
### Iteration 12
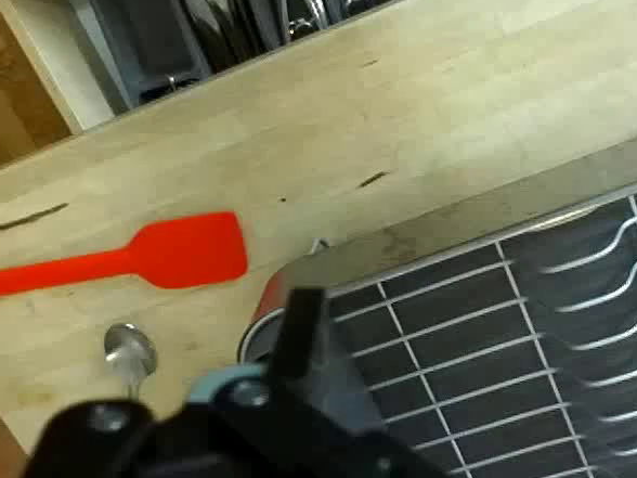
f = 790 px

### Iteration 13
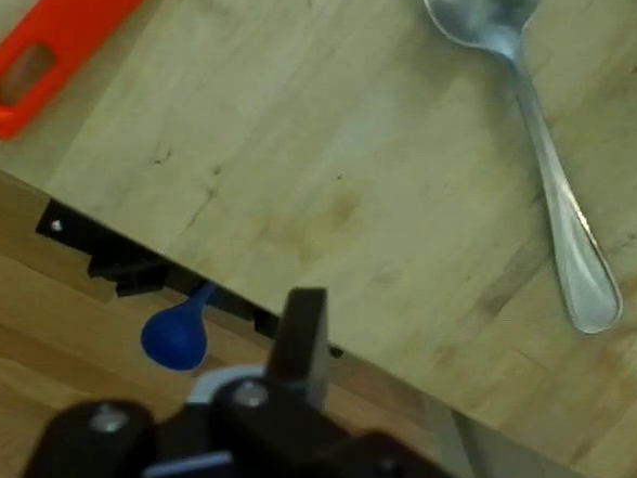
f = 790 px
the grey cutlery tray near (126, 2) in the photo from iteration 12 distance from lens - 70.6 centimetres
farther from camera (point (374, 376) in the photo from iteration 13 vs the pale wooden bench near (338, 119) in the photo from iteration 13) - Point (374, 376) in the photo from iteration 13
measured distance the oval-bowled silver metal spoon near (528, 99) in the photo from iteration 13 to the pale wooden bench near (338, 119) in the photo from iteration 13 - 6.7 centimetres
